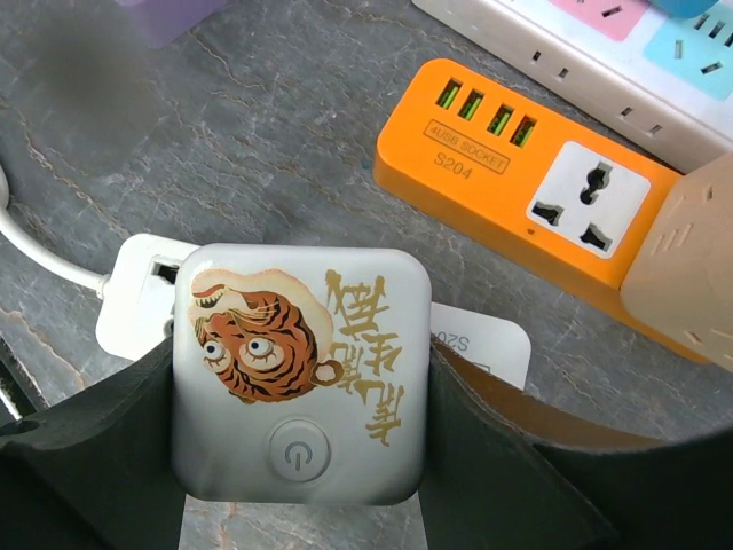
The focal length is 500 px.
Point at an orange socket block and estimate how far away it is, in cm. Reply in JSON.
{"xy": [511, 172], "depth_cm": 18.2}
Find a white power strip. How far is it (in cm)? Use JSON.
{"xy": [139, 292], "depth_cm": 19.0}
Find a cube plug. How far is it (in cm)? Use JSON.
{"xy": [299, 372], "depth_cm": 10.5}
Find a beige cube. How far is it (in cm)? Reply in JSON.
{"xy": [728, 275], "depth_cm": 12.0}
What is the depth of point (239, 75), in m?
0.233
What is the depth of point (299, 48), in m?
0.232
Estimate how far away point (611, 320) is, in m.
0.201
